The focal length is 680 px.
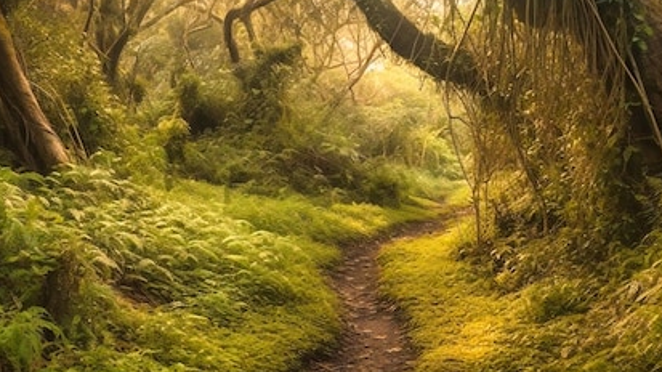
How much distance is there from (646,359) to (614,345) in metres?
0.44

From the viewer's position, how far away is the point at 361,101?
2492 centimetres

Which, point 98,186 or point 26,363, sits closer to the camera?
point 26,363

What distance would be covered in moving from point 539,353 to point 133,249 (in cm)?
391

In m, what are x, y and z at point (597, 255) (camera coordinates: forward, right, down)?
(6.36, 2.47, 0.65)

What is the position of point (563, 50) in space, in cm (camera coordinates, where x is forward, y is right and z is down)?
(613, 206, -120)

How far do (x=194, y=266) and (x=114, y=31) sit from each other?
29.7 ft

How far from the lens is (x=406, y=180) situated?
16.4 meters

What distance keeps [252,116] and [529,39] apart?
933 centimetres

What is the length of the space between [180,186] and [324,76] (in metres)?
13.8

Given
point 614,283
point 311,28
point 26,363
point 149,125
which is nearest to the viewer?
point 26,363

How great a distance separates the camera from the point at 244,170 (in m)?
13.1

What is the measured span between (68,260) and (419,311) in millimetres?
3715

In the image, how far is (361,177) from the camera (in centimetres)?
1507

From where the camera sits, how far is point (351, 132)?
1869 cm

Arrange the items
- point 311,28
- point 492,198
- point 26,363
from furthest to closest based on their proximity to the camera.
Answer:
point 311,28 → point 492,198 → point 26,363

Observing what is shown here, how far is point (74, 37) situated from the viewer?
9.71m

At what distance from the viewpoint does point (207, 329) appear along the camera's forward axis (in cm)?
591

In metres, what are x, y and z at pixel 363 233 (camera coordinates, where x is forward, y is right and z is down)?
(11.63, 0.55, 0.81)

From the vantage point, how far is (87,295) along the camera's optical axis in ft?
16.8

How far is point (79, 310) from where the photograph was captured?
502 cm

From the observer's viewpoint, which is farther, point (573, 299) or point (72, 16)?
point (72, 16)

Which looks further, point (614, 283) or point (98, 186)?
point (98, 186)
